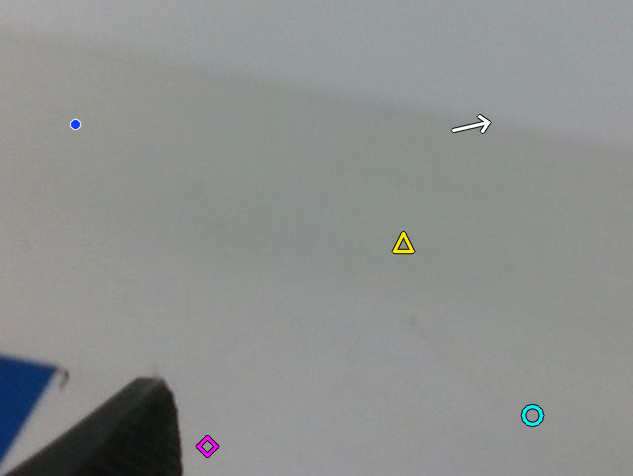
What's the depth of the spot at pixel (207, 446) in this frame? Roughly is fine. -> 15 inches
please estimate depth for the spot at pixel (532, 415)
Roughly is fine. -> 16 inches
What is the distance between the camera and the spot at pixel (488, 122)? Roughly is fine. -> 24 inches
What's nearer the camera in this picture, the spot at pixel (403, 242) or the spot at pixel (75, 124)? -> the spot at pixel (403, 242)
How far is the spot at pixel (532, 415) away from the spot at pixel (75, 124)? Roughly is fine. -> 15 inches
